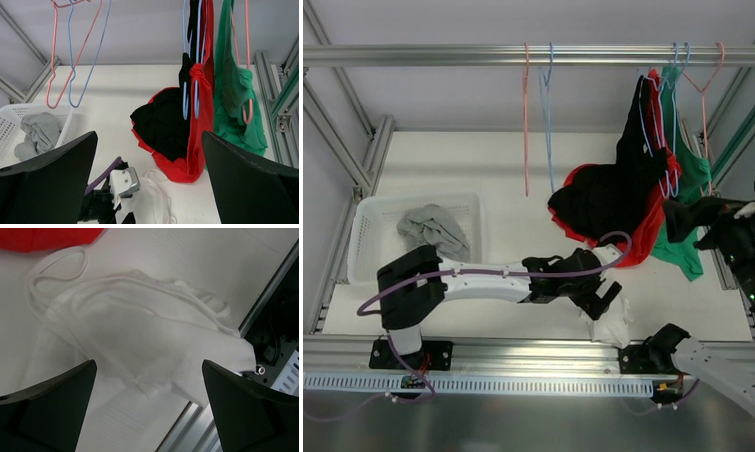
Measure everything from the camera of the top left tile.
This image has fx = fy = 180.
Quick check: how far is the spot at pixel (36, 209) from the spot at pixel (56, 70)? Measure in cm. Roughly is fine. 107
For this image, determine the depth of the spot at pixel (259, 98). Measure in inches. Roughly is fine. 25
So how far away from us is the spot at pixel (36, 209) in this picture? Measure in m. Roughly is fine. 0.07
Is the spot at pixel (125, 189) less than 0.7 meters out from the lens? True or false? true
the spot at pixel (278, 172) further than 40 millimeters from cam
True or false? true
